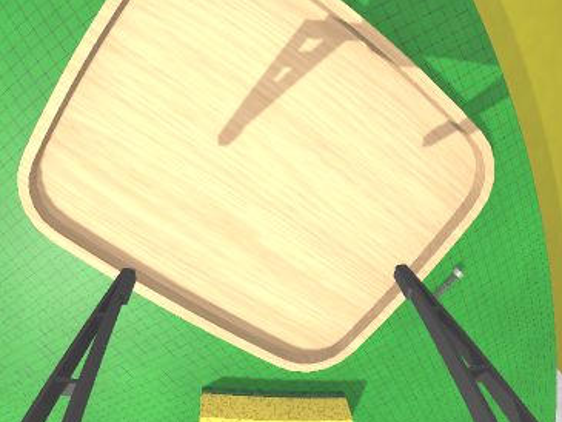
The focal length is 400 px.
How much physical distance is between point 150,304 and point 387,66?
0.195 metres

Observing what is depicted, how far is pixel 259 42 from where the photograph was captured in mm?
184

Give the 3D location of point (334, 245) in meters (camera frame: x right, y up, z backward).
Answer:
(0.031, -0.020, -0.231)

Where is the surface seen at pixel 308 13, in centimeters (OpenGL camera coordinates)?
(1.5, 9.7, -18.2)

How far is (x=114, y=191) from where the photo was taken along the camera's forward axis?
0.203 metres

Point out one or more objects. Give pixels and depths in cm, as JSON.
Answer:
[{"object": "tray", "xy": [251, 151], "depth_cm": 20.5}, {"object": "bolt", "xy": [448, 282], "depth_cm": 25.1}]

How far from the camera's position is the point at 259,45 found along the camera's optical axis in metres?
0.185

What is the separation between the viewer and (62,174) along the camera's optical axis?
196mm

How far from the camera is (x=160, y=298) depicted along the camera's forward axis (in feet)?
0.718

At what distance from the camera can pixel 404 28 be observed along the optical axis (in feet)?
0.630

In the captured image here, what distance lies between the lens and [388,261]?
240mm

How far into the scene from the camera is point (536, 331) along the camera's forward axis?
0.294m
